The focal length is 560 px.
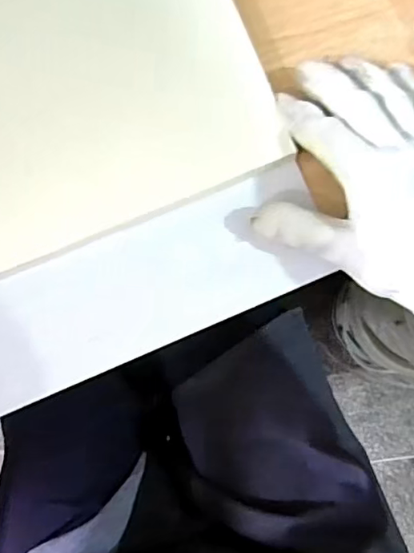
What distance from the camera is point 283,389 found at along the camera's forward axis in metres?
0.447

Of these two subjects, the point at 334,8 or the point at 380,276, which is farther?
the point at 334,8

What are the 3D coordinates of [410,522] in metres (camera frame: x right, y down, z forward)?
(0.444, 0.535, 1.131)

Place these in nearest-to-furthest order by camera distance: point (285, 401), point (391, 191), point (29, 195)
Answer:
1. point (391, 191)
2. point (29, 195)
3. point (285, 401)

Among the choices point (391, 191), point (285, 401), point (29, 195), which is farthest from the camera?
point (285, 401)

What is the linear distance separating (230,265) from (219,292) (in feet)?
0.060

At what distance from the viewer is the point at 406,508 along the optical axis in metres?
1.133

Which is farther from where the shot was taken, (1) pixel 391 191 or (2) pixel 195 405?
(2) pixel 195 405

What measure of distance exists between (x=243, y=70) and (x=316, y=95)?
0.154 ft

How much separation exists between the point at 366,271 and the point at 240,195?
0.092 meters

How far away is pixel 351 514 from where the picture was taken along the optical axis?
1.433ft

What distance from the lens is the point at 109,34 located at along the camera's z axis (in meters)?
0.372

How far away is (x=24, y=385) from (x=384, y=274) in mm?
224

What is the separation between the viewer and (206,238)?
0.358 meters

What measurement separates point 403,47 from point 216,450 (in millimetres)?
321

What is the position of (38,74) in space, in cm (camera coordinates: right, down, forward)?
(-10.0, -11.7, 36.5)

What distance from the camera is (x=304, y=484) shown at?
1.458 feet

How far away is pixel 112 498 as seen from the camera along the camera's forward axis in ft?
1.446

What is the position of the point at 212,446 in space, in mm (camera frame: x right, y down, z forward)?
(5, 144, 454)

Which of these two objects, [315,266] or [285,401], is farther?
[285,401]

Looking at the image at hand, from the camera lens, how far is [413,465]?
1136 millimetres

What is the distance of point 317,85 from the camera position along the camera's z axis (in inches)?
14.18

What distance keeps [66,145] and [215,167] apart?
0.092 m
